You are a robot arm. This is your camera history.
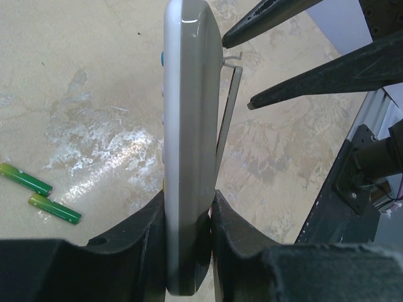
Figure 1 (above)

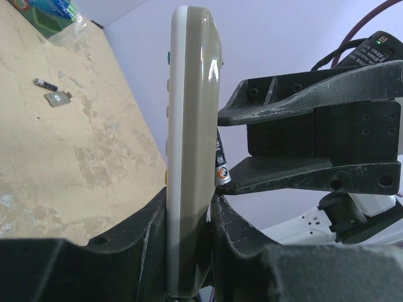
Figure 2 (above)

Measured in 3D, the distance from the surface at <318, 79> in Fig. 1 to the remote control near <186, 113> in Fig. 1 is 5.6 cm.
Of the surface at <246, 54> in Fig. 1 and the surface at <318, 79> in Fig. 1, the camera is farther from the surface at <246, 54> in Fig. 1.
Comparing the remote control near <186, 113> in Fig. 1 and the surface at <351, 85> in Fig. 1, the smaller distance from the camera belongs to the remote control near <186, 113> in Fig. 1.
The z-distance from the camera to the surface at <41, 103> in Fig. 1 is 23.9 cm.
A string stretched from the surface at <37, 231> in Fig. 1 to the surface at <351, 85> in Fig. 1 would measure 25.4 cm.
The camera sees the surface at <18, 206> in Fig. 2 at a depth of 28.3 cm.
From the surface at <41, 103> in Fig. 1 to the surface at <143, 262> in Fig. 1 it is 23.6 cm.
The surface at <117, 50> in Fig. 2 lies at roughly 84.3 cm from the camera.
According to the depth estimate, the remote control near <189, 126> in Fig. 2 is 10.0 cm from the camera.
